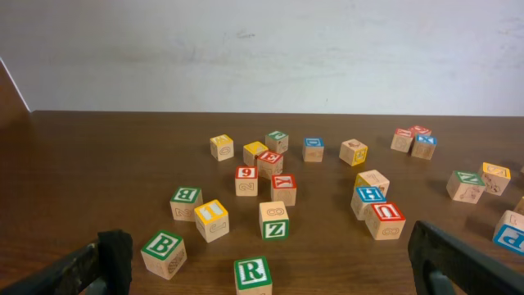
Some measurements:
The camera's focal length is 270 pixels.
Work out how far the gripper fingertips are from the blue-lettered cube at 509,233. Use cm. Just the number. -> 34.6
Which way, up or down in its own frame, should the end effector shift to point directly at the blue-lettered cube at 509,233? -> down
